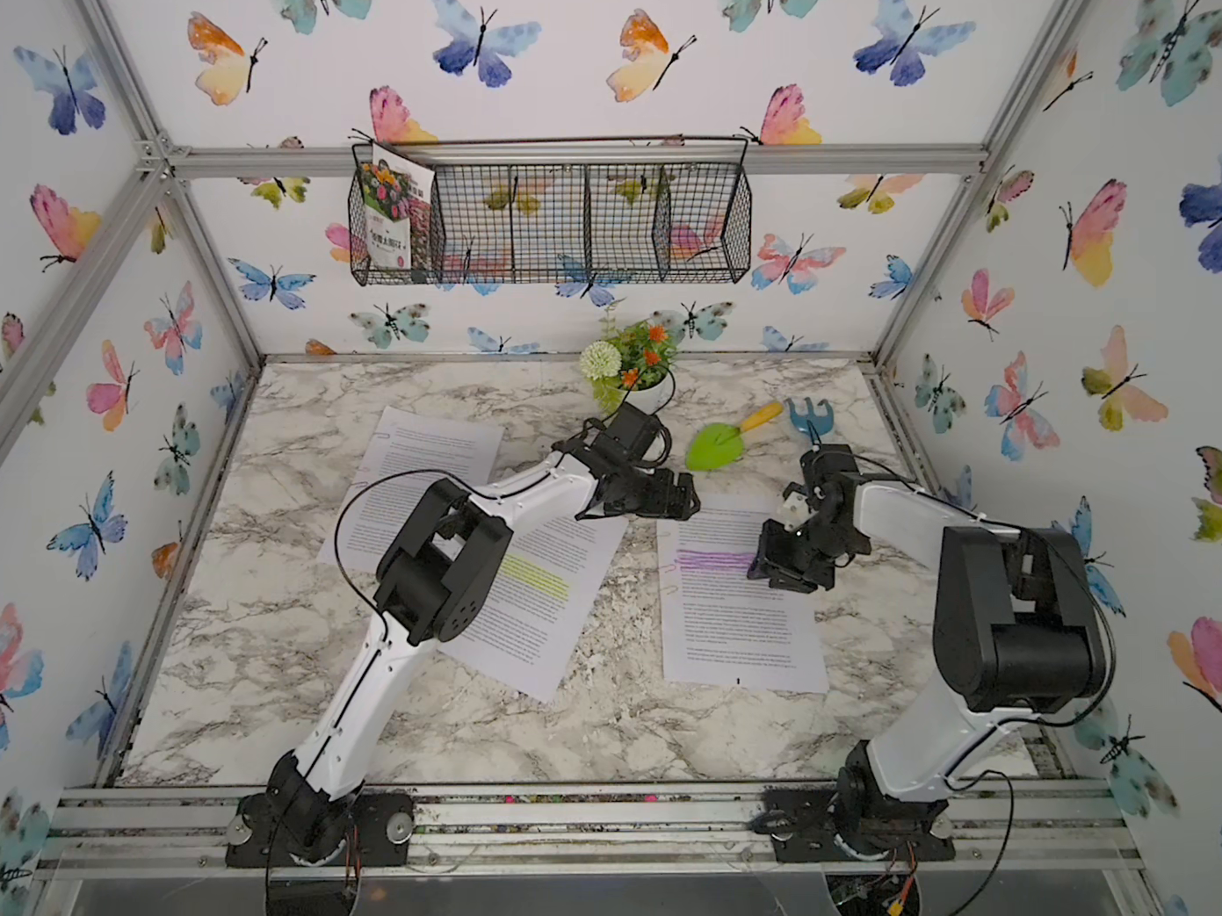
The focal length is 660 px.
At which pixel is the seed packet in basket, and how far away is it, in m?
(393, 189), 0.896 m
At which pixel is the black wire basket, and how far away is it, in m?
(628, 208), 1.008 m
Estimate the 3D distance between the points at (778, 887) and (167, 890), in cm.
66.4
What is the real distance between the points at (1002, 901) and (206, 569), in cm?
106.8
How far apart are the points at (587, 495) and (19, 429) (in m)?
0.581
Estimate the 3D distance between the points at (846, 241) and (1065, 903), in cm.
88.8
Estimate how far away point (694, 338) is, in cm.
125.3
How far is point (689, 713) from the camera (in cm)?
83.7
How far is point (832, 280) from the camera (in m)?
1.139
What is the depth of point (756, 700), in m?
0.849
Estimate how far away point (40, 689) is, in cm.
75.2
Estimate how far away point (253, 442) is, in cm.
111.2
